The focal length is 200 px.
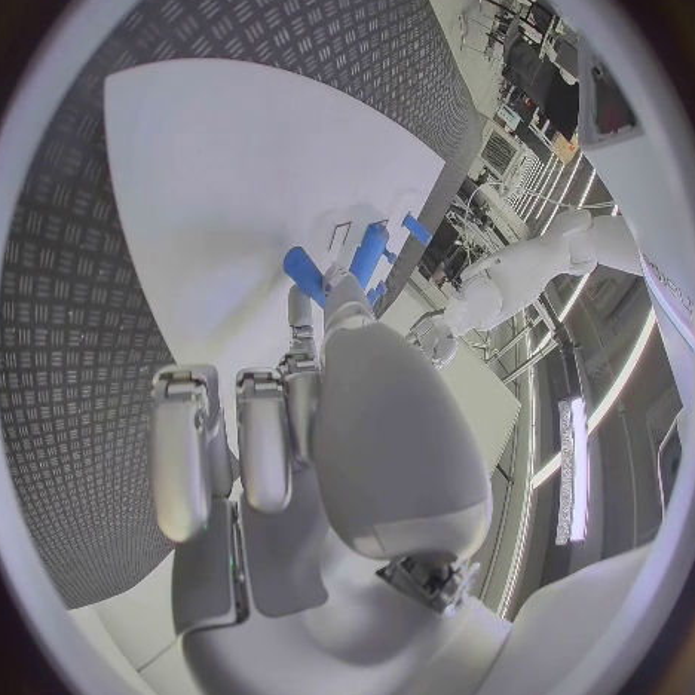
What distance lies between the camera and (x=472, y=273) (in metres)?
0.357

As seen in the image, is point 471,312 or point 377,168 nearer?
point 377,168

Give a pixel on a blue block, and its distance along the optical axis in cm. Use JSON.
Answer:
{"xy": [370, 251], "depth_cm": 16.4}

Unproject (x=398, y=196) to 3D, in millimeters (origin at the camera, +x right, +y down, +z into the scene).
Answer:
(60, -141, 204)

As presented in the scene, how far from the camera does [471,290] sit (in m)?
0.347

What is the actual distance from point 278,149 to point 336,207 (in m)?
0.065

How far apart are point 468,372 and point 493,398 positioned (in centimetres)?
25.2

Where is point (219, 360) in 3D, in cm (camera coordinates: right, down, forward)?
(-9.3, 0.7, 12.7)

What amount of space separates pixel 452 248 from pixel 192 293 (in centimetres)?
204.1

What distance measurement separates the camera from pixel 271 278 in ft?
0.408

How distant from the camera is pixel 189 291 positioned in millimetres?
78

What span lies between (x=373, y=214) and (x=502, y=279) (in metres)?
0.328

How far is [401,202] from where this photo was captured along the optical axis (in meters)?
0.221

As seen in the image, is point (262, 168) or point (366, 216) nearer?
point (262, 168)

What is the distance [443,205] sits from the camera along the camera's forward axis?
45.6 centimetres

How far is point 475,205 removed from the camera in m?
0.621

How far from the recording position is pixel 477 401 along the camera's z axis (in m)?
1.104

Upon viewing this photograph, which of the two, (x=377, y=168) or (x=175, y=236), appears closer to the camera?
(x=175, y=236)
